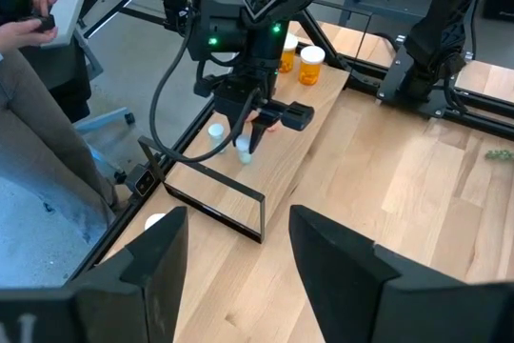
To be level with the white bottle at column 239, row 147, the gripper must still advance thirty-nine centimetres.
